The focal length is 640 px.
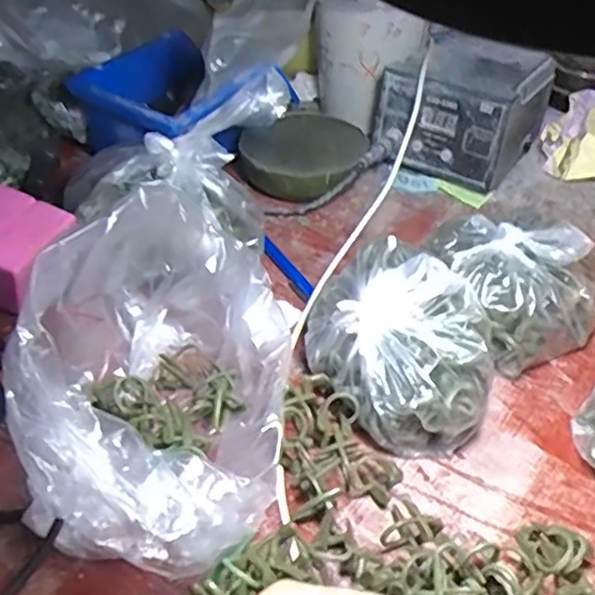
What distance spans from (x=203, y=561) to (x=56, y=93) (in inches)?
17.95

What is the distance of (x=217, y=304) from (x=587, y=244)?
0.23m

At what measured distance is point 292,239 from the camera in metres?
0.52

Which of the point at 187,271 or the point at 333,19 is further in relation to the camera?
the point at 333,19

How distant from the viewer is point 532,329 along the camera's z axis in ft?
1.29

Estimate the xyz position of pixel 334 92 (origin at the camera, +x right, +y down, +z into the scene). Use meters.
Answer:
(0.036, -0.198, 0.621)

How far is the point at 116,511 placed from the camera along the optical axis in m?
0.28

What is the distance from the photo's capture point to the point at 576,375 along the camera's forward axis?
1.375ft

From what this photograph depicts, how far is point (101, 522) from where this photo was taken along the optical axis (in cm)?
27.4

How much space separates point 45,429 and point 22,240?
167mm

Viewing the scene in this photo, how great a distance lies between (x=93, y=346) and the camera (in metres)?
0.37

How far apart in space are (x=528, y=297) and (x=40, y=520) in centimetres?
30.0

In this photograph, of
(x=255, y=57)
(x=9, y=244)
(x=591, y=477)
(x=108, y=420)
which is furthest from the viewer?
(x=255, y=57)

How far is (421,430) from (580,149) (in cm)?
34.0

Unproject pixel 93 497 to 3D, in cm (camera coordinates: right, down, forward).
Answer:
(-9.1, 8.9, 28.4)

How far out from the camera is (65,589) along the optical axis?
310 mm

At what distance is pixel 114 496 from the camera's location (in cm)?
27.6

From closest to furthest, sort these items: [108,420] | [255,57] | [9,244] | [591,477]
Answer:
[108,420], [591,477], [9,244], [255,57]

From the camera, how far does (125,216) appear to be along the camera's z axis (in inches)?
14.17

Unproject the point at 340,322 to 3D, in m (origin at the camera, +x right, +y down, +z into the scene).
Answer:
(0.026, 0.015, 0.381)

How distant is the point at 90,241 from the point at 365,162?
26.8 centimetres

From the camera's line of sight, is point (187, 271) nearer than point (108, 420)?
No

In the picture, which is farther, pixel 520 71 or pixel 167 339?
pixel 520 71
